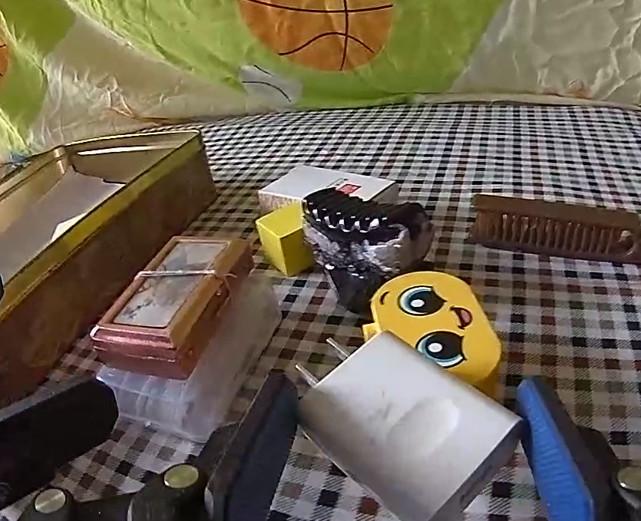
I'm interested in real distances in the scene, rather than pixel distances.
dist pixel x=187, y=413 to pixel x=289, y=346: 5.8 centimeters
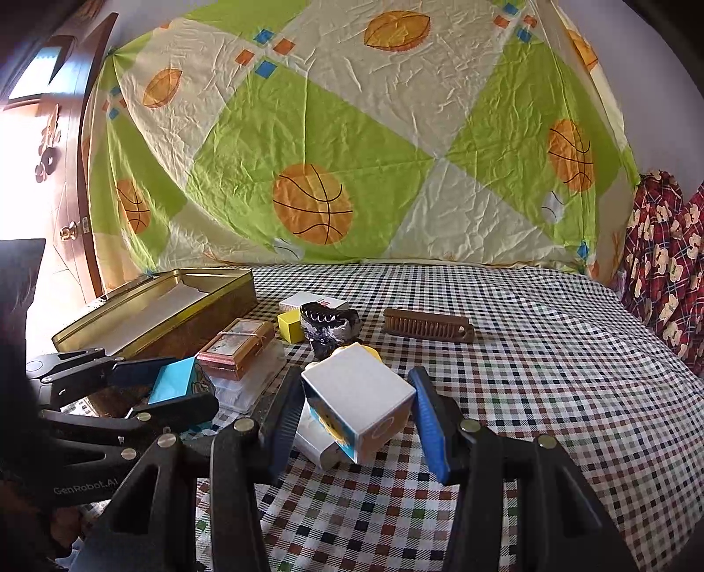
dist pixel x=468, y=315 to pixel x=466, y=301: 4.4 centimeters
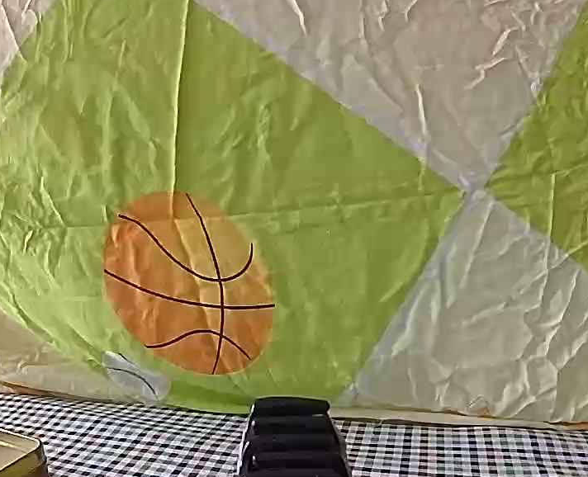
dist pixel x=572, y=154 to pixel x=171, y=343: 38.2 centimeters
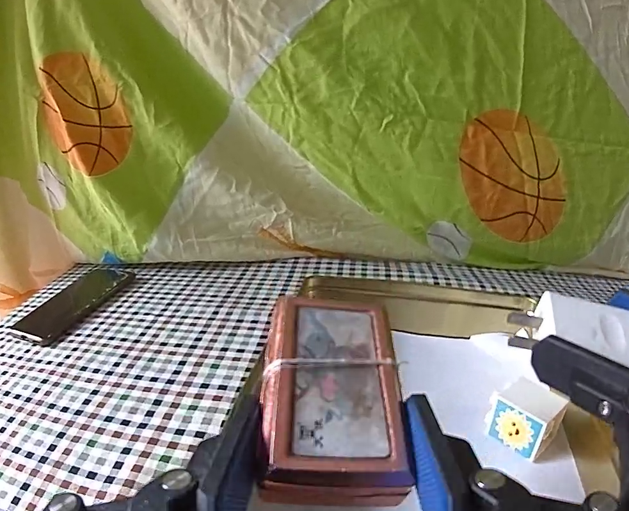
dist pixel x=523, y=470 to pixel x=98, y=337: 35.0 centimeters
